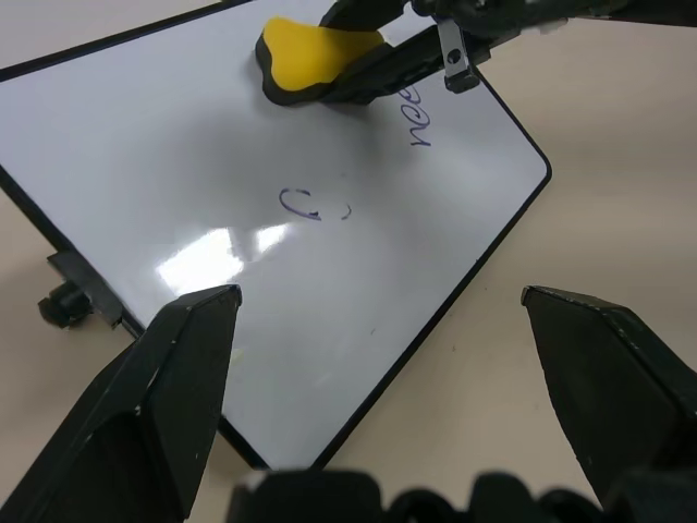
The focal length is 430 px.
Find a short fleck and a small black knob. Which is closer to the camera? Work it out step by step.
Short fleck: at (350, 211), depth ≈ 21.6 cm
Small black knob: at (60, 306), depth ≈ 14.2 cm
Compare the depths: 14.2 < 21.6
Closer to the camera: small black knob
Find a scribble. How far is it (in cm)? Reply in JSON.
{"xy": [418, 119], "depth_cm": 26.1}
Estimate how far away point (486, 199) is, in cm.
27.0
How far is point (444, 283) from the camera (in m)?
0.232
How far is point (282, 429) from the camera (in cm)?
16.7
